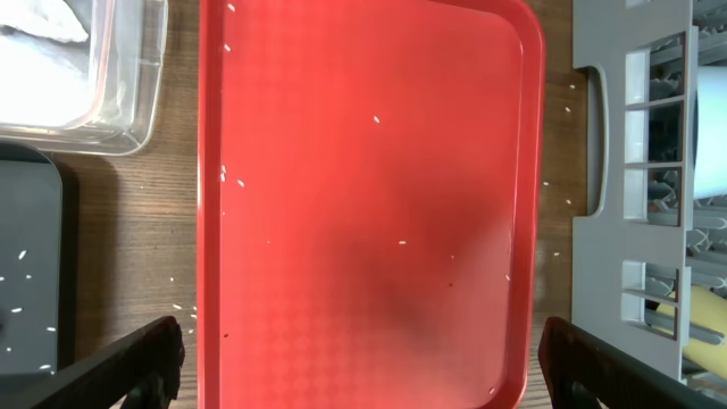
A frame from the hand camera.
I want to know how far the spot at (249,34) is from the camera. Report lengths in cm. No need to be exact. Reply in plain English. That's 28 cm.
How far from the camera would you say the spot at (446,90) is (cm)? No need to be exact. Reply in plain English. About 33 cm from the camera.
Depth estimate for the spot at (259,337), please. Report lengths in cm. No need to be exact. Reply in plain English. 30 cm or so.
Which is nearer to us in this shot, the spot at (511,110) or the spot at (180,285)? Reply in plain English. the spot at (180,285)
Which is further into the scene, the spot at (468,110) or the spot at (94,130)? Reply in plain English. the spot at (468,110)
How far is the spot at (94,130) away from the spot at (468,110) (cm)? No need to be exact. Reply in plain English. Around 30 cm.
